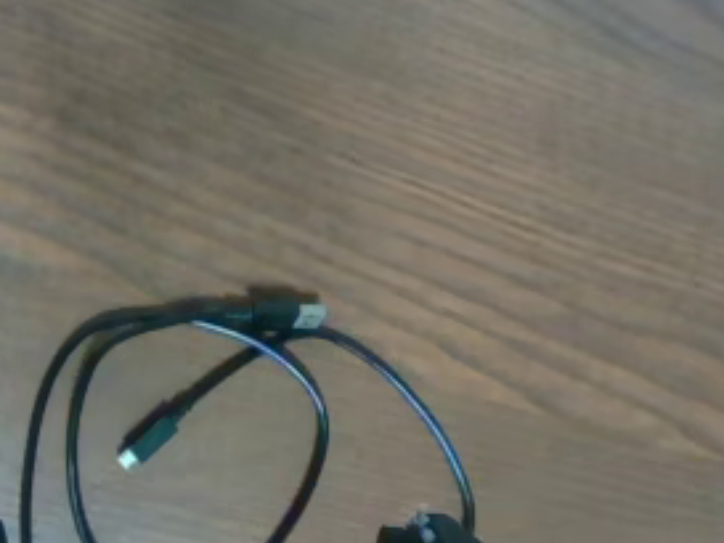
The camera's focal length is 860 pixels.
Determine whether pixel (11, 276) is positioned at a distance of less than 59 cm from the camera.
yes
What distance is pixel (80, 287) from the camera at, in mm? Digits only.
341
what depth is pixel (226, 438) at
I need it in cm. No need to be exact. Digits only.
36
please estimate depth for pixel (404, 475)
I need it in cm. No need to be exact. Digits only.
39
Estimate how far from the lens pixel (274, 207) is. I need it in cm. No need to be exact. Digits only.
38
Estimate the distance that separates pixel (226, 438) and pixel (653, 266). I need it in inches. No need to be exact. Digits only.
9
